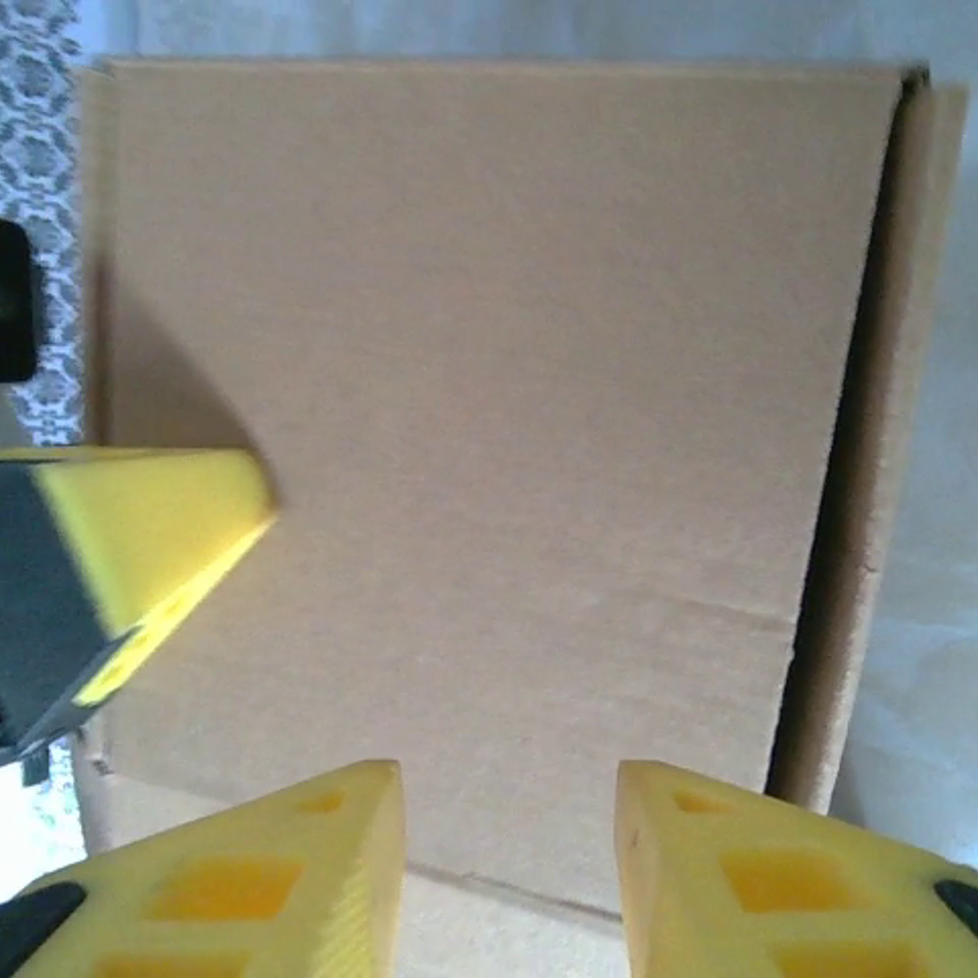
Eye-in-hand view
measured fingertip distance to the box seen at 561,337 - 3in.
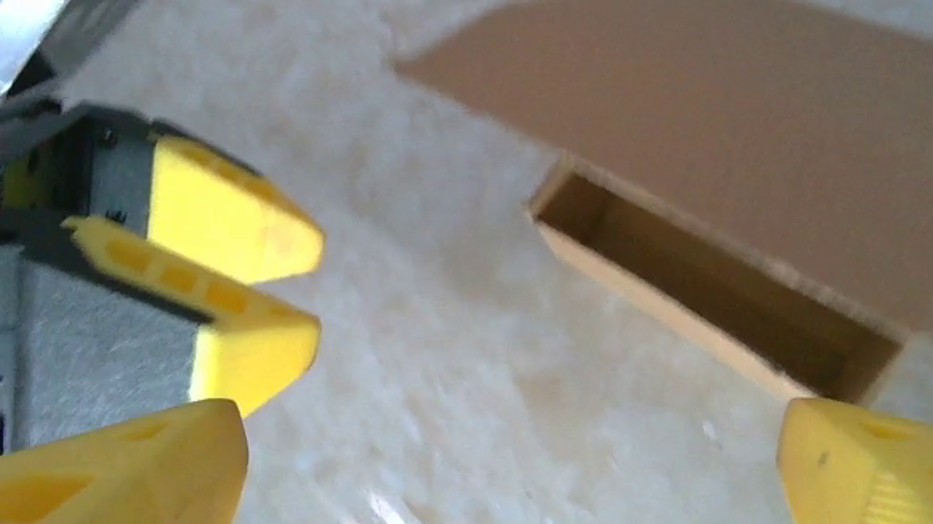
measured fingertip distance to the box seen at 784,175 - 3in.
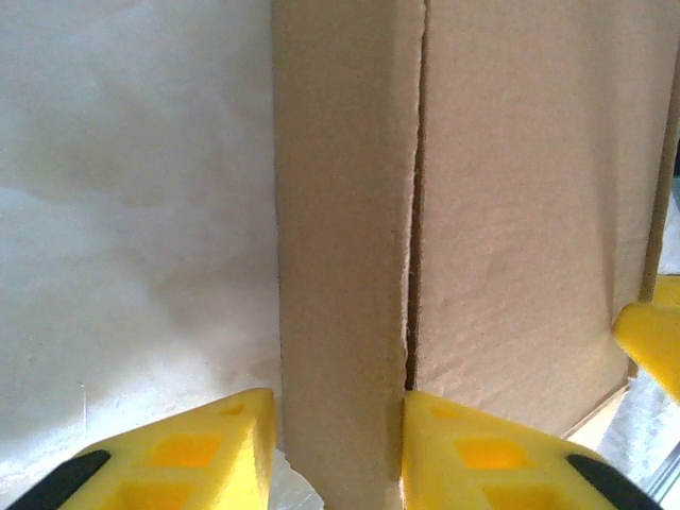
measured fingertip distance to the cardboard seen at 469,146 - 3in.
